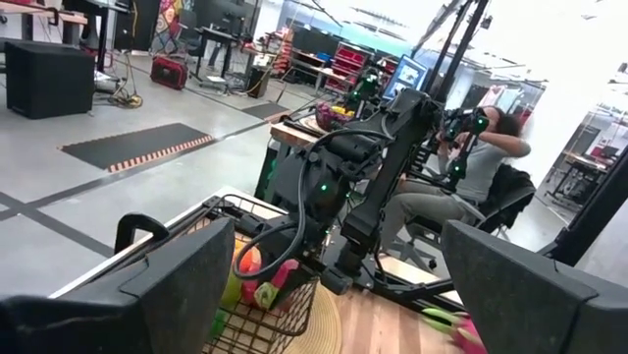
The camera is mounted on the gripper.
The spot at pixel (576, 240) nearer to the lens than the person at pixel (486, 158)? yes
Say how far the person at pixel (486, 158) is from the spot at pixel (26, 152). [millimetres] 3001mm
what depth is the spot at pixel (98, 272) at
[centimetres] 50.2cm
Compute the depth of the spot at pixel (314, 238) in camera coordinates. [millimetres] 438mm
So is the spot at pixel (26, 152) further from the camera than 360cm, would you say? no
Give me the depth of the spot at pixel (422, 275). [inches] 32.3in
